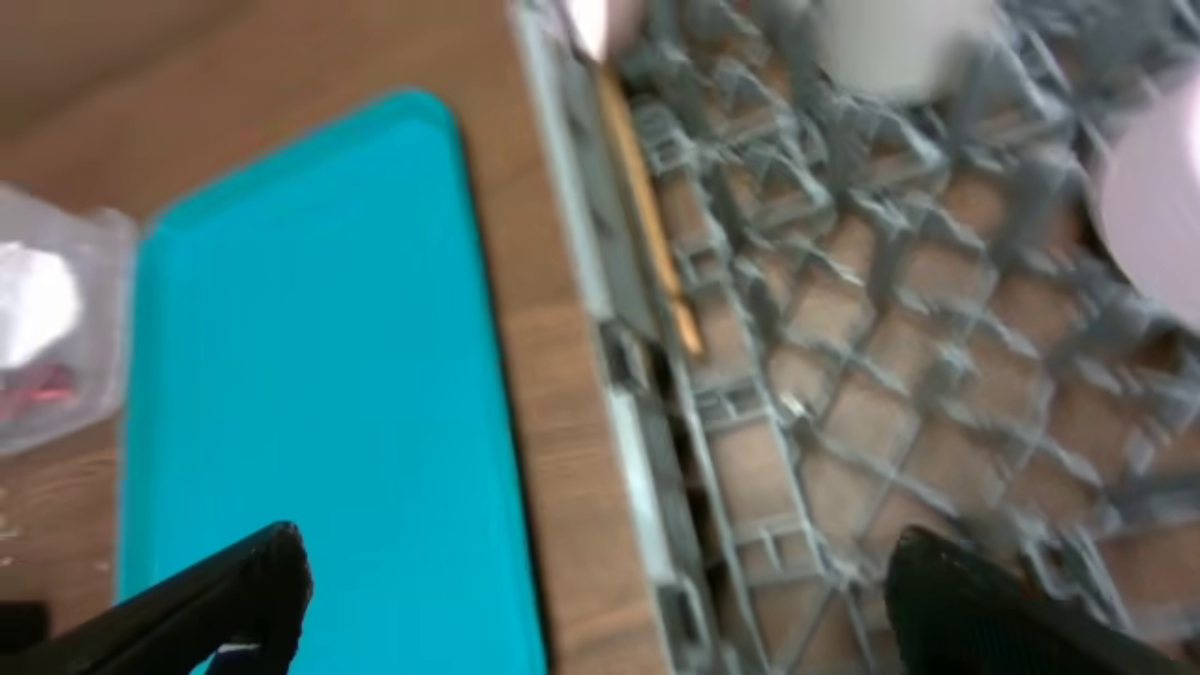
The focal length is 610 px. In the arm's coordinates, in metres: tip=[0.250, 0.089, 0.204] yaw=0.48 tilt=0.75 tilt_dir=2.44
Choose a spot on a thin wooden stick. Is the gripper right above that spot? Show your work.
Thin wooden stick: at (614, 105)
Spot straight below the gripper: (743, 515)
Offset right in the image ≈ -0.059 m
Offset up in the image ≈ 0.221 m
Image right, in the arm's axes = (cos(yaw), sin(yaw)) = (cos(0.48), sin(0.48)) = (0.887, 0.462)
Image up, in the arm's axes = (-sin(yaw), cos(yaw)) = (-0.462, 0.887)
Move = offset right × image right + offset up × image up = -0.059 × (0.887, 0.462) + 0.221 × (-0.462, 0.887) = (-0.154, 0.169) m
New position = tip + move = (0.250, 0.089) + (-0.154, 0.169) = (0.096, 0.258) m
Length of the move = √((-0.154)² + 0.169²) = 0.229 m
Lined up (within 0.02 m)? 0.229 ≥ 0.02, so no
